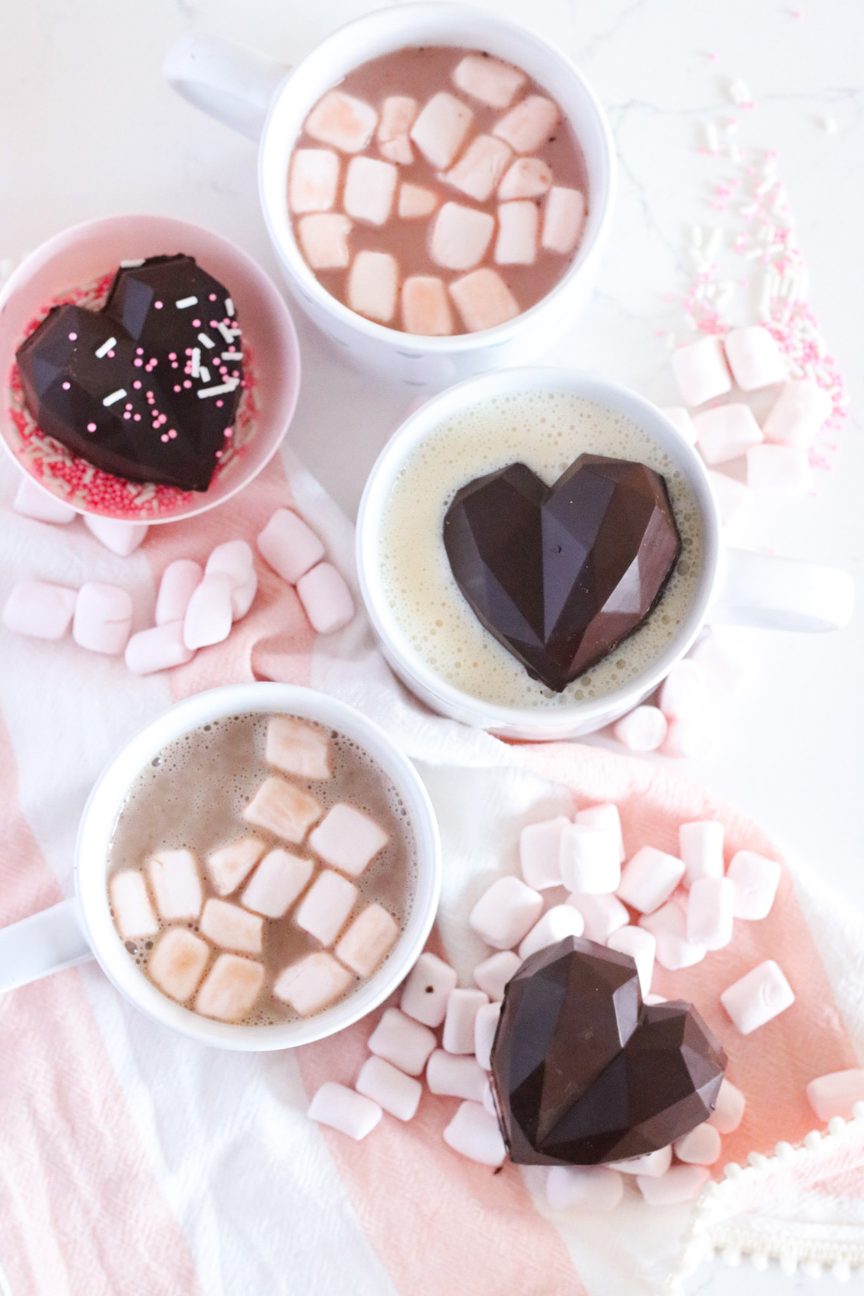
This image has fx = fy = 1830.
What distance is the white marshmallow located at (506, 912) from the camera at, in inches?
In this image, the depth of the white marshmallow located at (506, 912) is roughly 18.2 inches.
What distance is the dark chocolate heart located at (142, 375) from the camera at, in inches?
In this image, the depth of the dark chocolate heart located at (142, 375) is roughly 17.9 inches.
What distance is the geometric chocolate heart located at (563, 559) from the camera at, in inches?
In this image, the depth of the geometric chocolate heart located at (563, 559) is roughly 16.0 inches.
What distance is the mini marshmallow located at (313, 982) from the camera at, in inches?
In this image, the depth of the mini marshmallow located at (313, 982) is roughly 17.2 inches.
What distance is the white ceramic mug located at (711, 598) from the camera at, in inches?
In this image, the depth of the white ceramic mug located at (711, 598) is roughly 16.2 inches.
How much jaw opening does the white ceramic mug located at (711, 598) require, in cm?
Width-wise, the white ceramic mug located at (711, 598) comes in at 8.1 centimetres.
